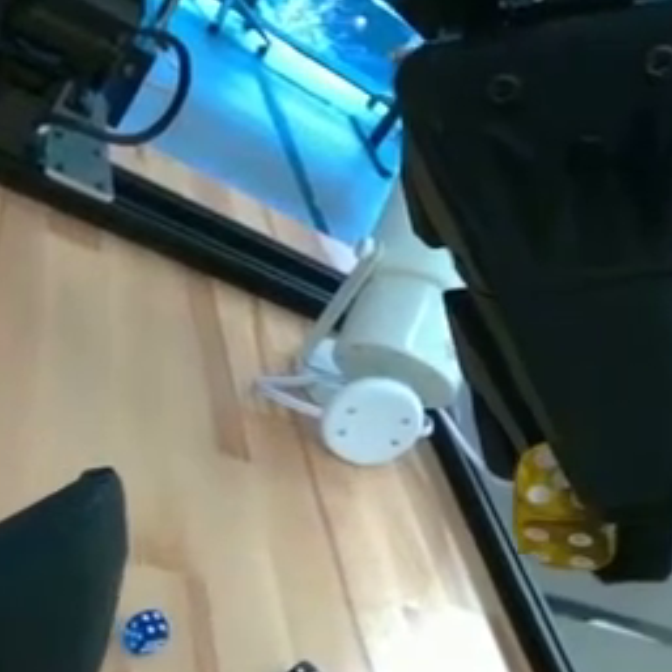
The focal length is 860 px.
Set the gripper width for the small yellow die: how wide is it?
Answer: 1.0 centimetres
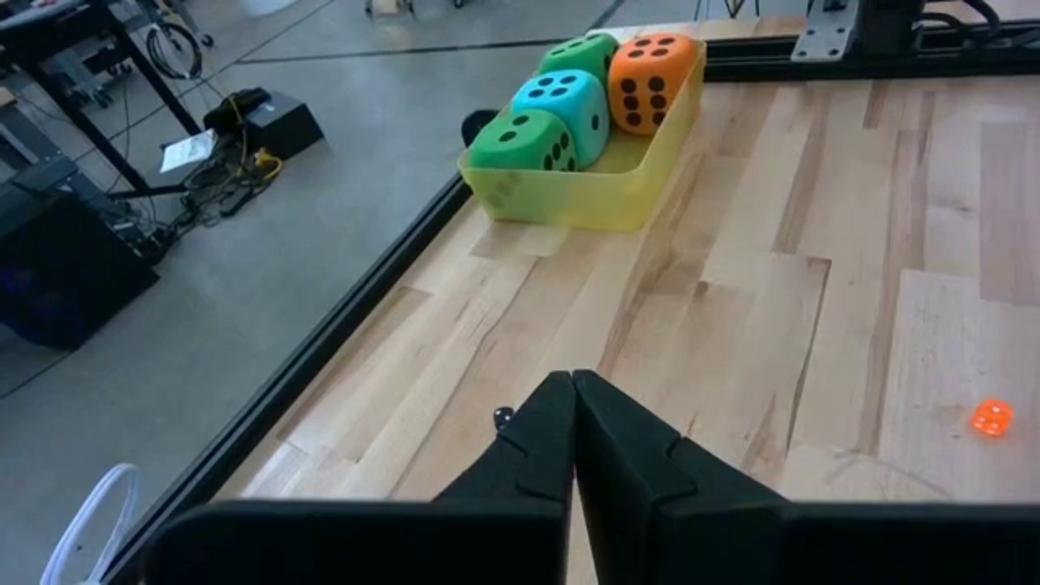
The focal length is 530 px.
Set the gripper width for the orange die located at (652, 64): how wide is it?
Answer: 7.3 centimetres
